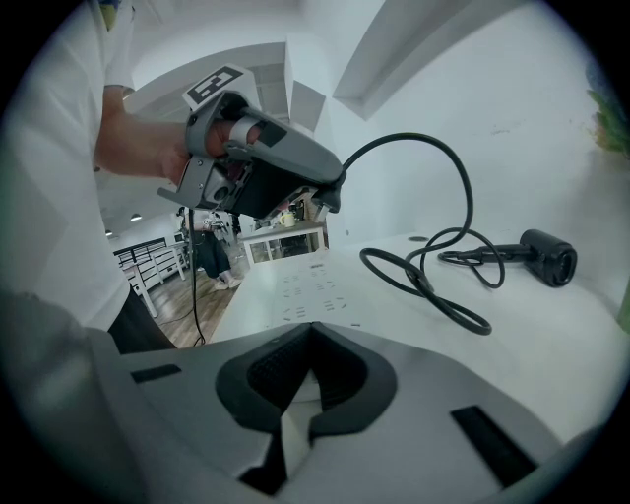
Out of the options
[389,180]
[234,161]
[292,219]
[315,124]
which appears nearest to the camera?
[234,161]

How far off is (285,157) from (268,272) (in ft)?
0.977

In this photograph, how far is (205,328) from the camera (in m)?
1.225

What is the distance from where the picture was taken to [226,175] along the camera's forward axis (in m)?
0.127

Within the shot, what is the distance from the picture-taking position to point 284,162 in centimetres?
10.6

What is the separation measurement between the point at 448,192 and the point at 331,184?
472mm

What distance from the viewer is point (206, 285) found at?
225.8 cm

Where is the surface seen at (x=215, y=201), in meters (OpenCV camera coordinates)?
(-0.100, -0.049, 0.128)

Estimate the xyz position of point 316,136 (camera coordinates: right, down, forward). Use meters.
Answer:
(0.010, -0.838, 0.938)

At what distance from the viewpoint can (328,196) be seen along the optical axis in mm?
123

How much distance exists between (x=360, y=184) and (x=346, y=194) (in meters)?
0.095

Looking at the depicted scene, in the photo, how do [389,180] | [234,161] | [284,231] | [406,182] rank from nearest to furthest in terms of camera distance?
[234,161] < [406,182] < [389,180] < [284,231]

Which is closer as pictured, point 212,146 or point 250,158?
point 212,146

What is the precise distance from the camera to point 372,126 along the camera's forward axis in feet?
1.988

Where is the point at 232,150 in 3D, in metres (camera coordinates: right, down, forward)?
(-0.076, -0.093, 0.112)

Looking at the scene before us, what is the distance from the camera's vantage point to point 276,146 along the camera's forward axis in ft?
0.326

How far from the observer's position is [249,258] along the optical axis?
1.387 m

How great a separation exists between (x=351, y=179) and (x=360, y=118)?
368 millimetres

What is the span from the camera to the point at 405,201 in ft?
1.818

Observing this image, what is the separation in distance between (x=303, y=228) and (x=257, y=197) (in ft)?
4.450

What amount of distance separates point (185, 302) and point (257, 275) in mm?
2399

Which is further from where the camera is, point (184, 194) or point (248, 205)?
point (248, 205)
